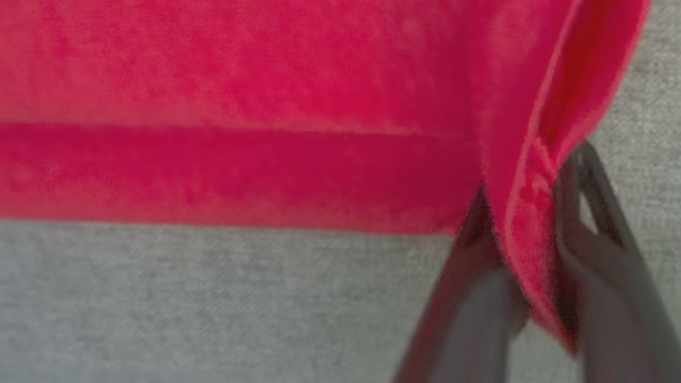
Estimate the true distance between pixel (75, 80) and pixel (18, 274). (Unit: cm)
4.8
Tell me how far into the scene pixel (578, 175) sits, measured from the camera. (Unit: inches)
3.4
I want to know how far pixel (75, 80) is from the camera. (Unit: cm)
11.4
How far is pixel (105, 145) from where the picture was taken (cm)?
12.0
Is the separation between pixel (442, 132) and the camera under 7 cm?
No
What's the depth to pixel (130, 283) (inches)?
5.4
